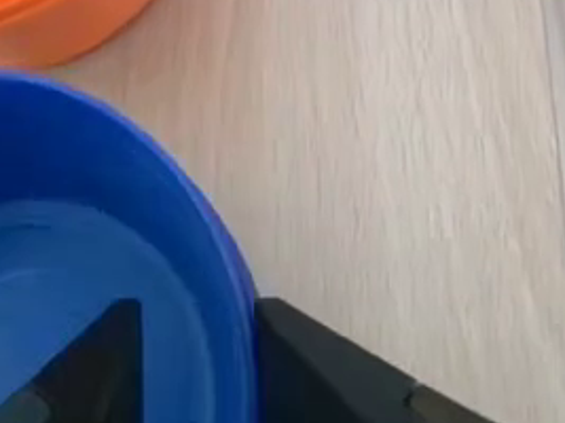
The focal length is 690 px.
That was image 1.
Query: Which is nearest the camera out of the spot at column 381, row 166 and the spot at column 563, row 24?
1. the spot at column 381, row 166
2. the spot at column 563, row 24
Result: 1
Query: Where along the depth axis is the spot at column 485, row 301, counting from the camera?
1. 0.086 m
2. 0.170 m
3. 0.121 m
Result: 2
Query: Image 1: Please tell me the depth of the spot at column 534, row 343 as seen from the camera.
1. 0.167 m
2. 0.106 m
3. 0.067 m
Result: 1
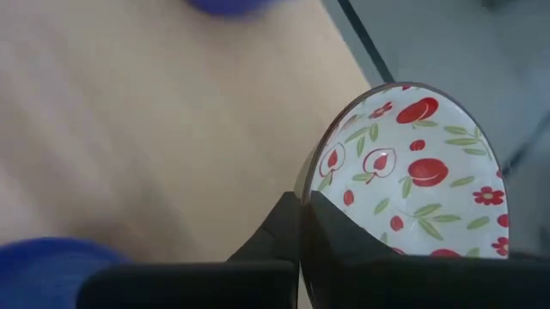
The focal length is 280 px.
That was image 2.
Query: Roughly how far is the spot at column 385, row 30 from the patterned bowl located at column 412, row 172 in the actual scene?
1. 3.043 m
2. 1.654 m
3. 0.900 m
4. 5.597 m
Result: 2
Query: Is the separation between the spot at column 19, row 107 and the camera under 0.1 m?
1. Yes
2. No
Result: 2
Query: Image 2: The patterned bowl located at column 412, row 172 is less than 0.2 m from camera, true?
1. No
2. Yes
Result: 2
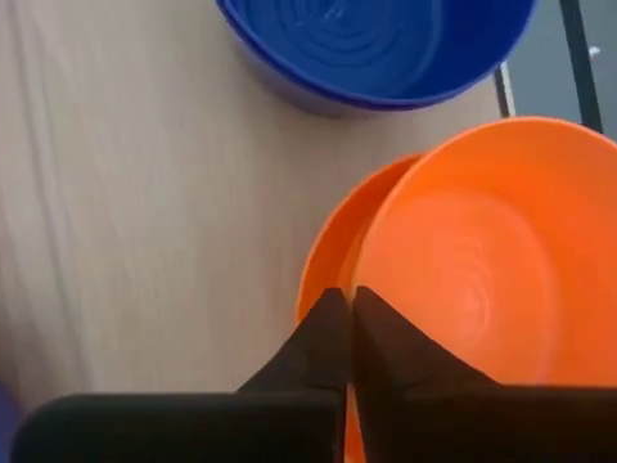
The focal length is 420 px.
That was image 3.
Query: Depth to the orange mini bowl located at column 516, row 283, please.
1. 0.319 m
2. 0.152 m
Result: 2
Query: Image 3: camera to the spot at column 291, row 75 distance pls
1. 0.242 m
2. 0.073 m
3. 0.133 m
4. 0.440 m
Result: 3
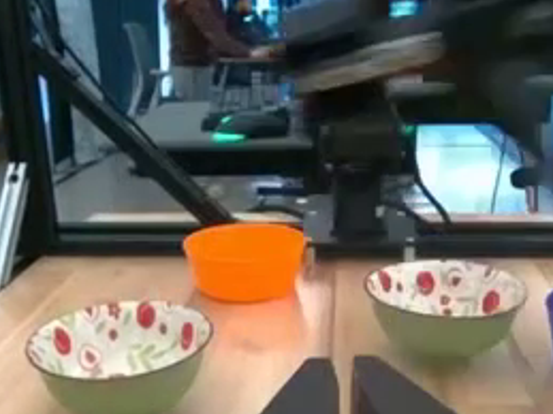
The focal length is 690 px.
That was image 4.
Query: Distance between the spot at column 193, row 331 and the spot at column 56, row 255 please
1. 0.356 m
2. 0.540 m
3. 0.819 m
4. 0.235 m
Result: 1
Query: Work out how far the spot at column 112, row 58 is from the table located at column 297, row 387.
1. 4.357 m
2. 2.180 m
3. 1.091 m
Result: 1
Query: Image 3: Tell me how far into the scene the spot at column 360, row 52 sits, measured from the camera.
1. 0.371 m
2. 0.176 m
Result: 2
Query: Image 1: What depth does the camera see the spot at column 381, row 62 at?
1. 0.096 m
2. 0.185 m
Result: 2
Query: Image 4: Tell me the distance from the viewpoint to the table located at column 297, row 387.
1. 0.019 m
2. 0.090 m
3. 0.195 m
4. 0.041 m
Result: 2
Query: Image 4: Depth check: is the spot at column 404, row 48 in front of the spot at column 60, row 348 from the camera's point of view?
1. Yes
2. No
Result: 1
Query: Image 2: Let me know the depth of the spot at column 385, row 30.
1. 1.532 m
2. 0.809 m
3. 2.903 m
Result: 1
